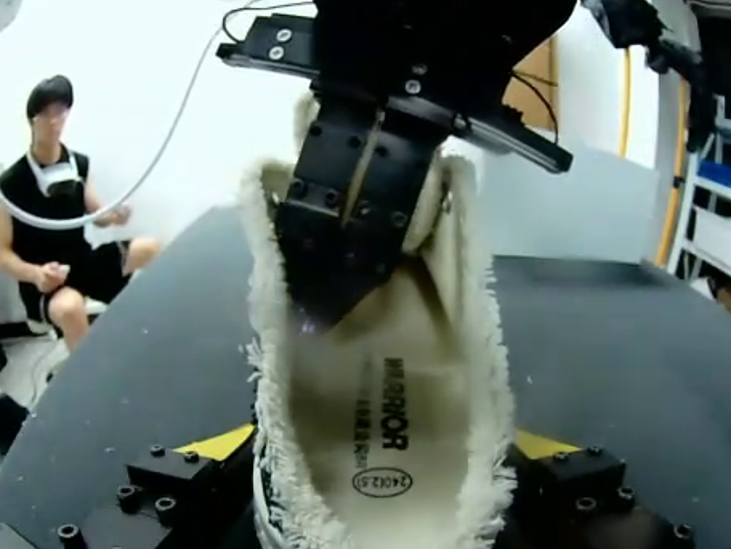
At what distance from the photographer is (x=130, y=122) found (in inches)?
48.98

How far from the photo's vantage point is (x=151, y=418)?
125mm

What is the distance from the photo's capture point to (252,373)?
0.161 metres

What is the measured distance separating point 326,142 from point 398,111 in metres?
0.027

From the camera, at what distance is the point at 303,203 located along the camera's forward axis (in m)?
0.114

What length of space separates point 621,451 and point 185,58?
1.804 m

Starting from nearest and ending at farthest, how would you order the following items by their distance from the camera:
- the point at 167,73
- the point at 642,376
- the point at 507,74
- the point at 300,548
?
the point at 300,548, the point at 507,74, the point at 642,376, the point at 167,73

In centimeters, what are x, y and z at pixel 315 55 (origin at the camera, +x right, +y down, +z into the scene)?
(-1.7, -7.3, 9.6)

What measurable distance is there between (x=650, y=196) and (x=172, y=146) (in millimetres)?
1705

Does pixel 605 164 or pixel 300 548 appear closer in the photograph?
pixel 300 548

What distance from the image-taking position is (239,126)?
4.452 feet

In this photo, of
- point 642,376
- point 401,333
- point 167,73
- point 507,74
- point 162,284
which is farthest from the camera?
point 167,73

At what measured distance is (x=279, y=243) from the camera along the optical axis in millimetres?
115

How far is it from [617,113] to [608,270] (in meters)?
1.299

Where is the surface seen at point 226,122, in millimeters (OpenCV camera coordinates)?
(-625, -699, 1343)

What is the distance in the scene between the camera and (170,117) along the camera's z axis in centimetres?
128.0

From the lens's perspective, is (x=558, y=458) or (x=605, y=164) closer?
(x=558, y=458)

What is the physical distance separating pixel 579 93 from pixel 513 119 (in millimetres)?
1722

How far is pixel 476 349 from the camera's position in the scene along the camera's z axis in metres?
0.095

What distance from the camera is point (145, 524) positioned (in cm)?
4.5

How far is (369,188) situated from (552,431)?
12.9cm

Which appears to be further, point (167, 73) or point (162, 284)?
point (167, 73)

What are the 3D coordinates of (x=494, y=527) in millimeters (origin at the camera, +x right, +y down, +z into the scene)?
(32, 62, 63)
